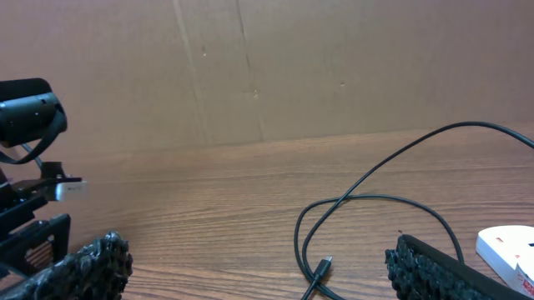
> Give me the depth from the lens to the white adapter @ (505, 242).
10.4 inches
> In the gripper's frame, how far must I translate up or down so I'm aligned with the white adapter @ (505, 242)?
4.8 inches down
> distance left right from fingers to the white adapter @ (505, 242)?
9.3 inches to the right
